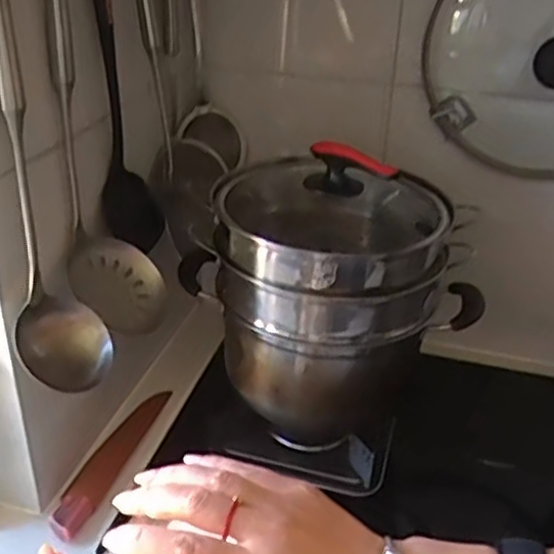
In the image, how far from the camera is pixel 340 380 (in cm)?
69.9

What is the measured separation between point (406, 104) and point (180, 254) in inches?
13.40

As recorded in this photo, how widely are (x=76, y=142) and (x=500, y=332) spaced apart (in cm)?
67.6

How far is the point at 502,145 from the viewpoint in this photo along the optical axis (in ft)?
2.901

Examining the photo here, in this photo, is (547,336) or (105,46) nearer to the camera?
(105,46)

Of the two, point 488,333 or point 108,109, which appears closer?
point 108,109

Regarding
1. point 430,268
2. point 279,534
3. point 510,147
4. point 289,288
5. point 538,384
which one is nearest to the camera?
point 279,534

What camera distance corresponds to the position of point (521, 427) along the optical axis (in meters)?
0.985

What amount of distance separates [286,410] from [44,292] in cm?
28.0

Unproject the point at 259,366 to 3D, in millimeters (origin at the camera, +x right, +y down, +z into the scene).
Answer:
(-19, 93, 718)

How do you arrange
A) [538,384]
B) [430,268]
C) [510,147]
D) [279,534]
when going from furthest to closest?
[538,384] → [510,147] → [430,268] → [279,534]

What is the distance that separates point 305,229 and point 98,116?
0.251 m

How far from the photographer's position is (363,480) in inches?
30.11

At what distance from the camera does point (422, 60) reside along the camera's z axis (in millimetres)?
808

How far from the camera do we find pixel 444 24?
87.5 centimetres

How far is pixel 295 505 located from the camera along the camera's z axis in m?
0.371

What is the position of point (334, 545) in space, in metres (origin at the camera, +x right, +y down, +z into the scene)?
(0.030, 0.140, 0.362)

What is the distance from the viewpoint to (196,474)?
37.6 cm

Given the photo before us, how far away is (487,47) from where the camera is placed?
97.0 cm

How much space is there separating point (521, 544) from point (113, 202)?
0.546 m

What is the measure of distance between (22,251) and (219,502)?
0.324 meters

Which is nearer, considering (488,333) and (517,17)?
(517,17)

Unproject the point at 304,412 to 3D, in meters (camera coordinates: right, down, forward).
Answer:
(0.028, 0.142, 0.729)
